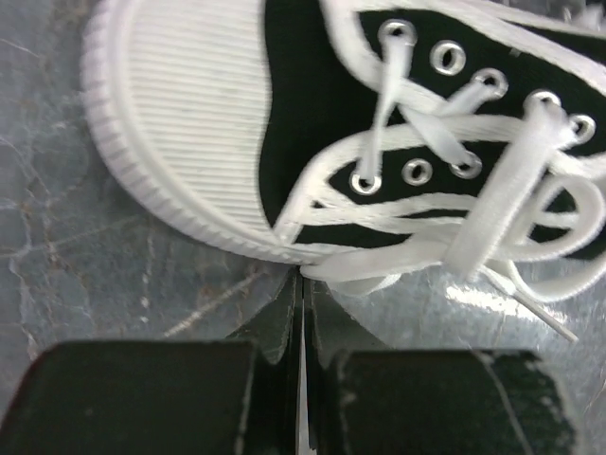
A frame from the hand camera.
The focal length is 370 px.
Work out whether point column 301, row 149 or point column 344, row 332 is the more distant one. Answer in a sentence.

Depth comparison of point column 301, row 149 and point column 344, row 332: the farther is point column 301, row 149.

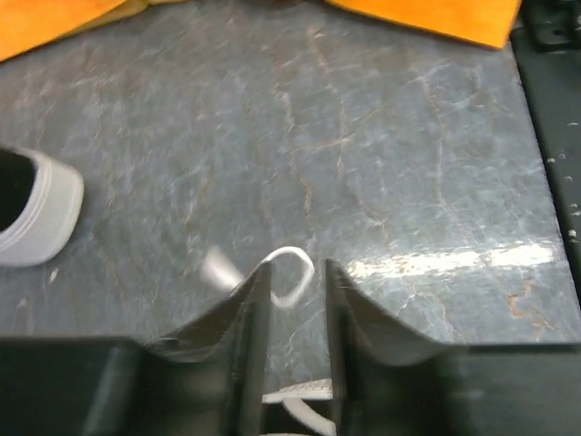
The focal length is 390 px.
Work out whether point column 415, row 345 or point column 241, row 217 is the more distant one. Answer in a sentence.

Depth comparison of point column 415, row 345 and point column 241, row 217: the farther is point column 241, row 217.

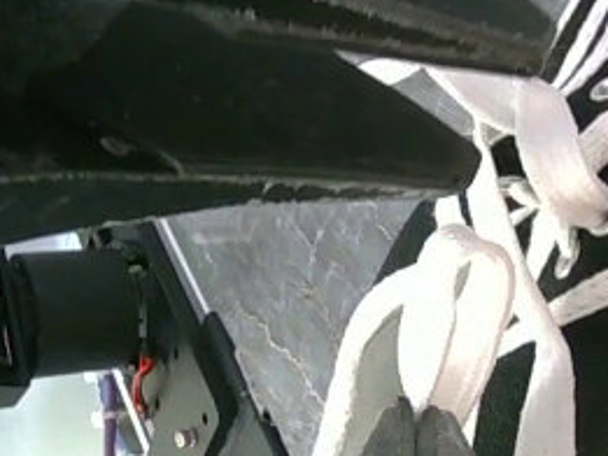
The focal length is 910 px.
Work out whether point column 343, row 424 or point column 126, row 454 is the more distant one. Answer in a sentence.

Depth comparison of point column 343, row 424 and point column 126, row 454: the farther is point column 126, row 454.

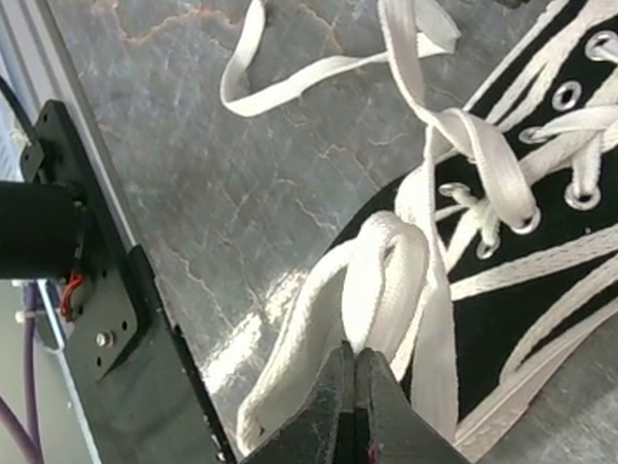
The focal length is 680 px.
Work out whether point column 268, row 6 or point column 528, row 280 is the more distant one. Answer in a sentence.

Depth comparison of point column 268, row 6 and point column 528, row 280: the farther is point column 268, row 6.

